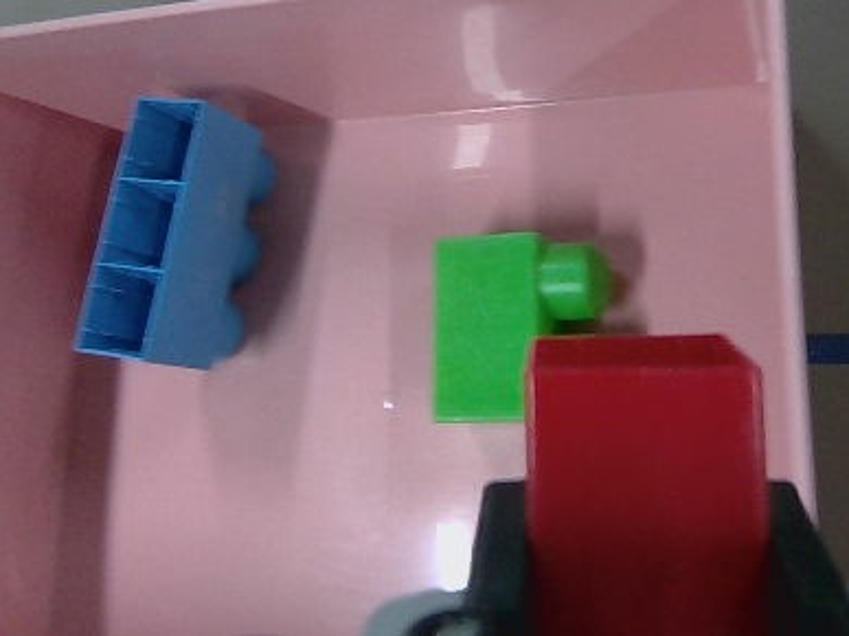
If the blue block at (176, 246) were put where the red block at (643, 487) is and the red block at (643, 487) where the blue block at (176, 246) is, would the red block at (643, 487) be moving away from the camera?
yes
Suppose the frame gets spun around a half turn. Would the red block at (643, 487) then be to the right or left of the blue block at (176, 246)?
left
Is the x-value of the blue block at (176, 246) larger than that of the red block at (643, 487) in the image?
no
